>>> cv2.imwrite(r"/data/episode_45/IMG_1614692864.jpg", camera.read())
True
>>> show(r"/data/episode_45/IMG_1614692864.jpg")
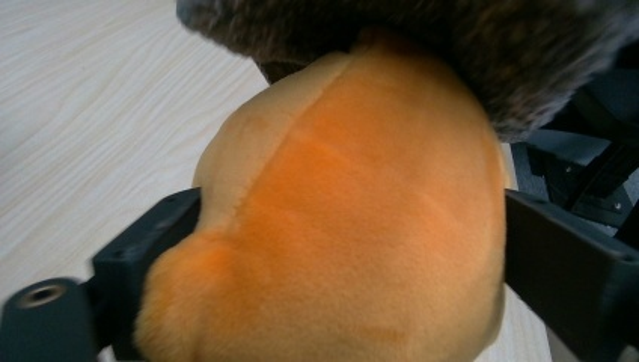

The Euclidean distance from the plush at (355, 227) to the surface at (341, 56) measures 1.5 inches.
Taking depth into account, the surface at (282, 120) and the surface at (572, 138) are 61.8 inches apart.
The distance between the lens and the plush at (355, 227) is 2.3 inches.
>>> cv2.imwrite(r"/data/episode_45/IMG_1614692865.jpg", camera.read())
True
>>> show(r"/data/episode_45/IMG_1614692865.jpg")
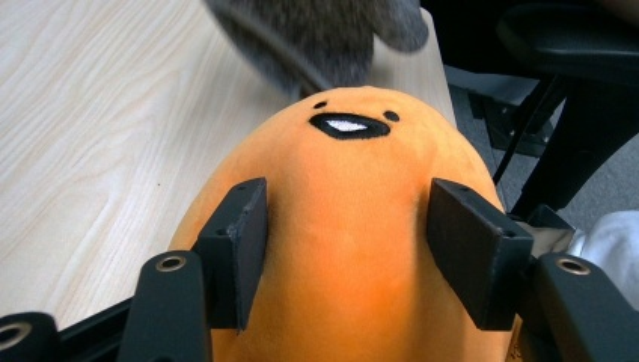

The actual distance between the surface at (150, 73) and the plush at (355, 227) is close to 9.9 inches.
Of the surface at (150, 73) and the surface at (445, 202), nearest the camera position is the surface at (445, 202).
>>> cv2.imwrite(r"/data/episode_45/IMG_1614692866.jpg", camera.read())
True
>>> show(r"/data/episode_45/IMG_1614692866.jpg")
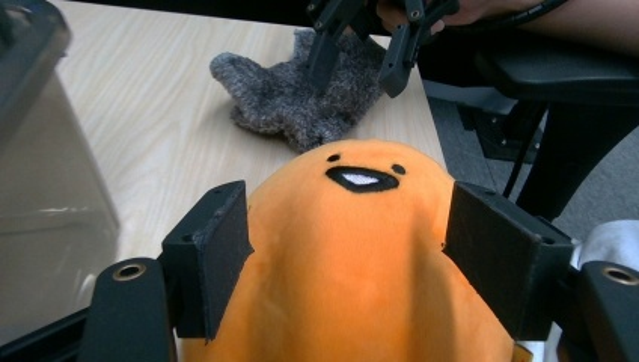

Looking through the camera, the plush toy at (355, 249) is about 3.4 inches away.
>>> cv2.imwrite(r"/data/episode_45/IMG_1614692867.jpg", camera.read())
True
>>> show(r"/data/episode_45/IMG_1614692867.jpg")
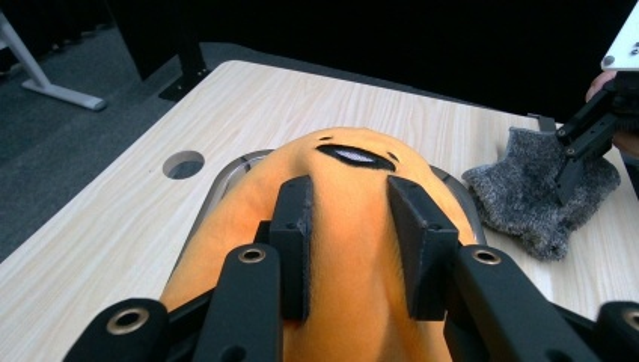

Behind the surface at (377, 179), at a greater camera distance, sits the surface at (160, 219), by 9.3 inches.
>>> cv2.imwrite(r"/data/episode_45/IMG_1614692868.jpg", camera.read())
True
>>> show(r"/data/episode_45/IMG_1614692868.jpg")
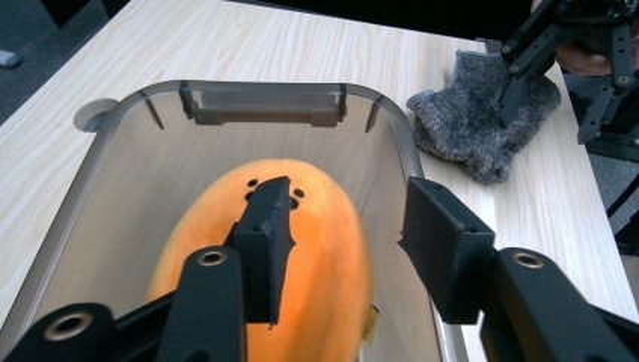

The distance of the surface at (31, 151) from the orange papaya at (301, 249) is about 12.6 inches.
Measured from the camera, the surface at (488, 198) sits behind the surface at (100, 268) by 5.9 inches.
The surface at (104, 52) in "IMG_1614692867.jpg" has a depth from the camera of 77.2 inches.
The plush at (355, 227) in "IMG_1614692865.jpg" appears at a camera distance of 3.2 inches.
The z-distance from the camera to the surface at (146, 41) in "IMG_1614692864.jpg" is 13.4 inches.
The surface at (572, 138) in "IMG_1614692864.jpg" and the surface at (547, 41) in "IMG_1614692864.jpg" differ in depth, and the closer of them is the surface at (547, 41) in "IMG_1614692864.jpg".
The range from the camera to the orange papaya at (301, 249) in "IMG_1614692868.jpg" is 6.3 inches.
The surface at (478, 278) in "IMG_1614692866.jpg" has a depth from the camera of 3.3 inches.
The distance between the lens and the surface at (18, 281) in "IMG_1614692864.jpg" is 6.5 inches.
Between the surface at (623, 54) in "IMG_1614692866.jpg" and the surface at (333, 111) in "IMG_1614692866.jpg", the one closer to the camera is the surface at (333, 111) in "IMG_1614692866.jpg".
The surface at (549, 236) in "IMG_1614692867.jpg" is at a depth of 11.6 inches.
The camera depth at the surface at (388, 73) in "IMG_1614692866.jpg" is 7.8 inches.
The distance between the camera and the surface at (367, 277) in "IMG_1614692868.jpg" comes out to 7.0 inches.
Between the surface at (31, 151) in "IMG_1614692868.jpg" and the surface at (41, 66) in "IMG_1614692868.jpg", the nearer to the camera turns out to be the surface at (31, 151) in "IMG_1614692868.jpg".
